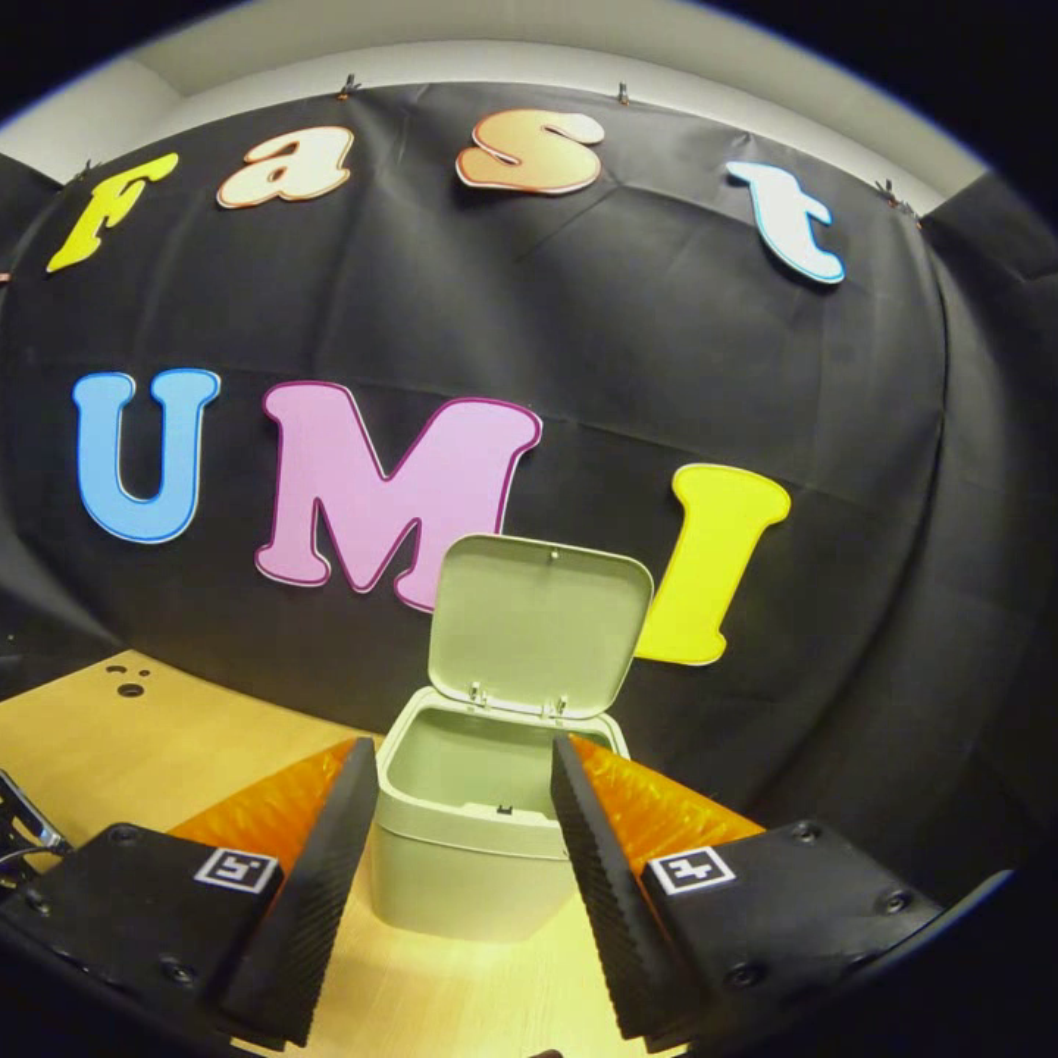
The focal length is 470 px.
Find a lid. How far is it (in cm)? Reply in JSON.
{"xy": [540, 612], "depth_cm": 40.6}
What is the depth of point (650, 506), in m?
0.505
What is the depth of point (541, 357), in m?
0.481
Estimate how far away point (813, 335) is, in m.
0.410
